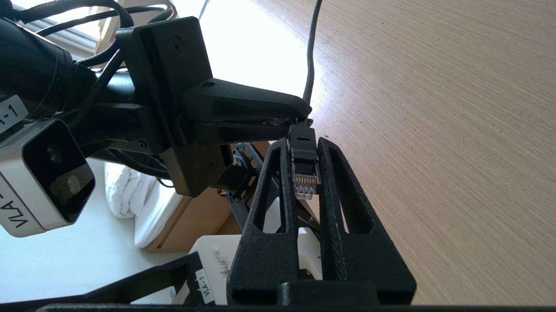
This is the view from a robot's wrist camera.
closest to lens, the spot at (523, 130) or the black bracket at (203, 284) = spot at (523, 130)
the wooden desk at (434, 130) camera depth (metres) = 0.350
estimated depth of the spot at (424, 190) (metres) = 0.345
